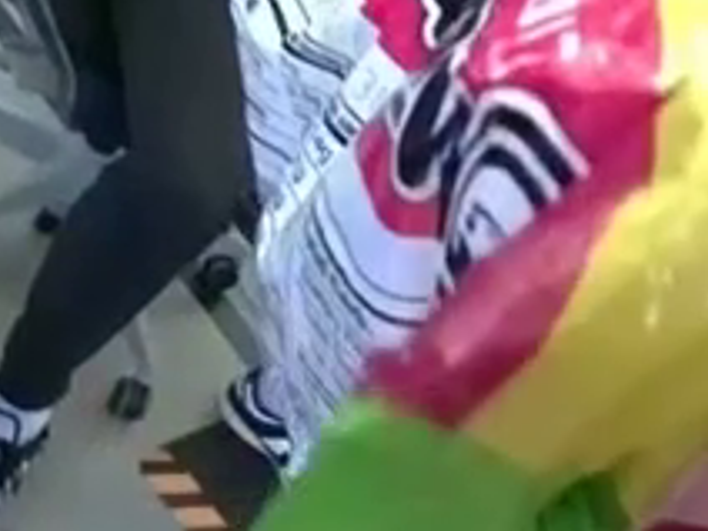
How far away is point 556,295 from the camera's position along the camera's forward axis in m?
0.07

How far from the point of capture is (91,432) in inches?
60.11

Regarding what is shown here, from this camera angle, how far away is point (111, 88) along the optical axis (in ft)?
4.00

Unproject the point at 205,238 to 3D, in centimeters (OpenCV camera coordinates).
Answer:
(-14.8, -2.5, 115.2)

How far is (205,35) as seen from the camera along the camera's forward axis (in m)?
1.12

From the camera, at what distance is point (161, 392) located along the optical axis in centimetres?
163.9

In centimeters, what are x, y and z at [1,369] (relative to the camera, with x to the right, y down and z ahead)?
(-40.3, 12.4, 131.3)

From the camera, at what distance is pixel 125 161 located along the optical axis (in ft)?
3.74

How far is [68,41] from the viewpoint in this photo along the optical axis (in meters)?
1.26

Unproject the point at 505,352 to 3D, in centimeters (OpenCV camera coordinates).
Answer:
(1.0, 0.6, 7.0)

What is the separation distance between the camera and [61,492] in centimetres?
143.4

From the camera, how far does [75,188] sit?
1.66m
